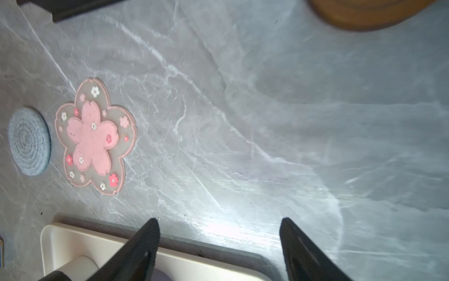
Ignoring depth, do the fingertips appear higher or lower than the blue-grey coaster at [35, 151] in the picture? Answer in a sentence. In the picture, the fingertips appear lower than the blue-grey coaster at [35, 151].
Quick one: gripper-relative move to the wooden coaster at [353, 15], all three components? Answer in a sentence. The three-part move needed to put the fingertips on the wooden coaster at [353, 15] is 11.0 cm right, 11.2 cm up and 9.2 cm forward.
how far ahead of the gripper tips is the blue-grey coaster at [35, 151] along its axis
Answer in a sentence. Ignoring sideways offset, the blue-grey coaster at [35, 151] is ahead of the fingertips along the approach axis by 16.5 cm.
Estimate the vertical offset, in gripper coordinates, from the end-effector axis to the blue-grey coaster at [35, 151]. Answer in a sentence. The gripper's vertical error to the blue-grey coaster at [35, 151], expressed in its own frame, is 5.2 cm down.
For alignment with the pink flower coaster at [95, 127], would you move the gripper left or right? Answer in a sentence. With respect to the fingers, the pink flower coaster at [95, 127] is located on the left.
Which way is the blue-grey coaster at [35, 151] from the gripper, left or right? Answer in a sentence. Horizontally, the blue-grey coaster at [35, 151] is offset from the gripper to the left.
